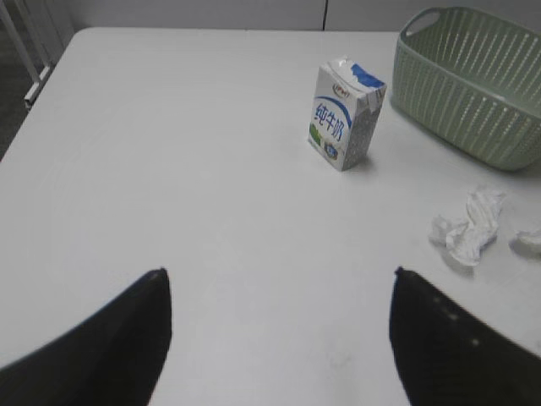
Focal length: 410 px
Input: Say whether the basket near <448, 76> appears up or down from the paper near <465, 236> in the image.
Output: Up
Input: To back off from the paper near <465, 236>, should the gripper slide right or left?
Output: Left
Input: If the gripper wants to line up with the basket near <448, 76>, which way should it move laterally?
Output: Right
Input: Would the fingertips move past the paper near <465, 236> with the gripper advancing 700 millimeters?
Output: Yes
